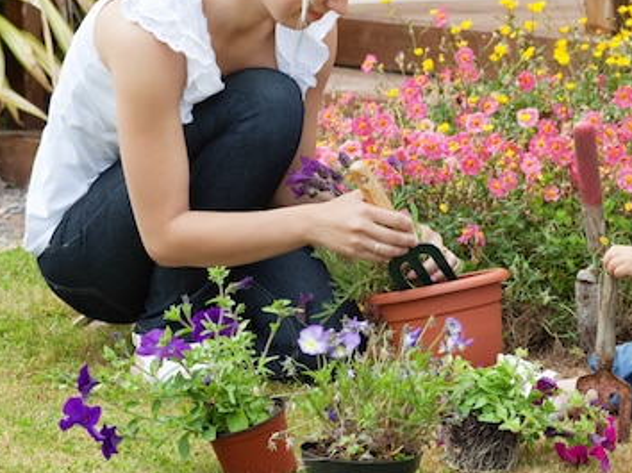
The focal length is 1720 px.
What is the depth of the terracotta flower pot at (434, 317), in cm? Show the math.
Opposite edges: (368, 304), (508, 274)
Real size: about 29.4 cm
Size in pixels = sqrt((508 - 368)^2 + (304 - 274)^2) = 143 px
Depth = focal length * real size / size in pixels = 1720 * 29.4 / 143 = 353.6 cm
